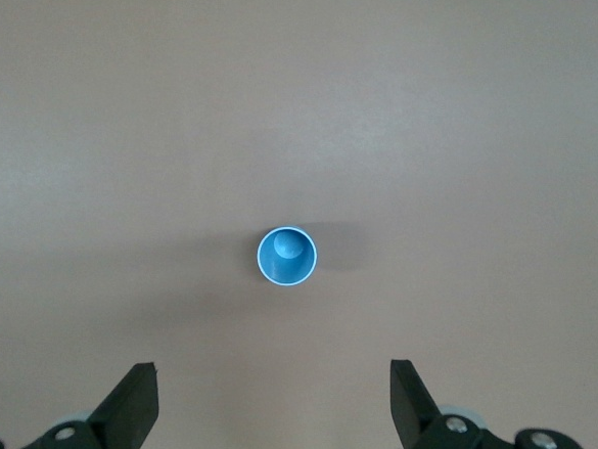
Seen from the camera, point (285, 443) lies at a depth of 66.4 cm.
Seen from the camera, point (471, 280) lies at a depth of 62.1 cm.
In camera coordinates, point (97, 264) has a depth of 63.1 cm.
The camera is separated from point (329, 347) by 64.1 cm.
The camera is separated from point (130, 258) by 62.9 cm.
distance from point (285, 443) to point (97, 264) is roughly 43.0 cm
